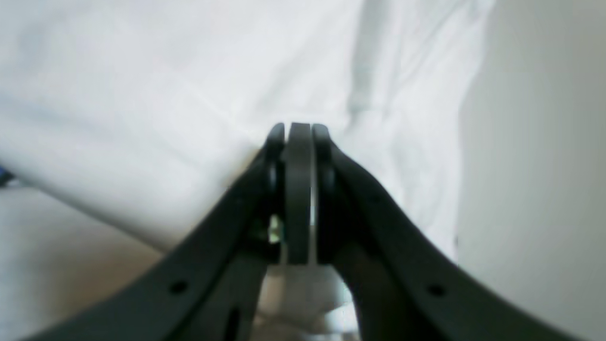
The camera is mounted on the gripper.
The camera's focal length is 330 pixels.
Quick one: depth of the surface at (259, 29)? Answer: Around 15.5 centimetres.
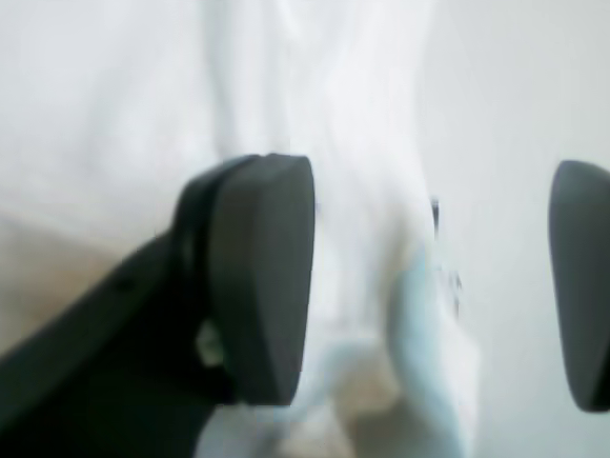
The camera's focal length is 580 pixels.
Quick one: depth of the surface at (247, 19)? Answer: Around 18.6 centimetres.
